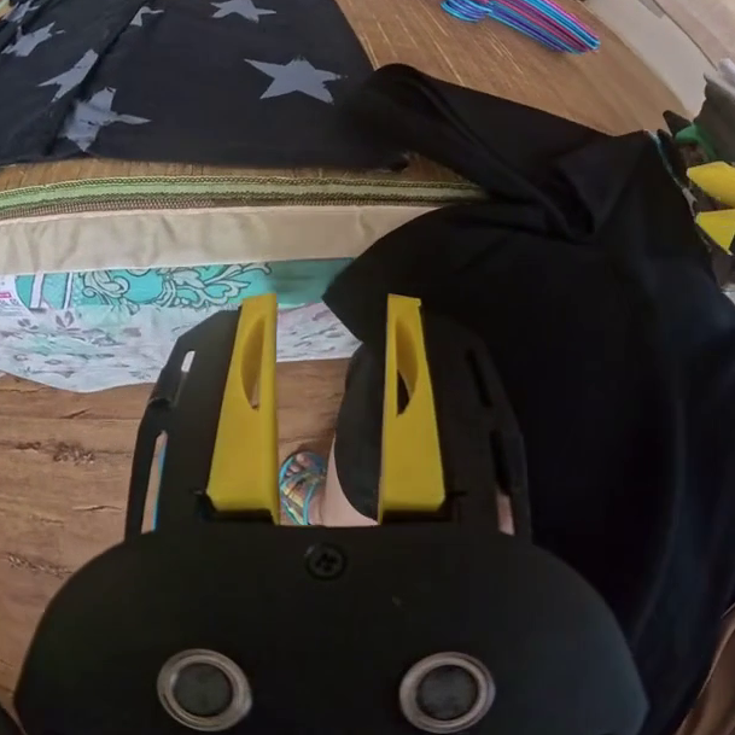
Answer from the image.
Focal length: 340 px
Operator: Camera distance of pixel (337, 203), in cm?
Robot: 20.7 cm.
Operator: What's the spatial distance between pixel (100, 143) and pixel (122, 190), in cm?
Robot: 4.8 cm.
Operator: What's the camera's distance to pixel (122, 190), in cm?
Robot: 16.2 cm.
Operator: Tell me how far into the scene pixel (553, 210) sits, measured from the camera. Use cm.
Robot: 21.3 cm.
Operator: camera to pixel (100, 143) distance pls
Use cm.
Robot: 15.4 cm.
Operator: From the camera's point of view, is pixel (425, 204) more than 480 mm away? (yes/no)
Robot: No.
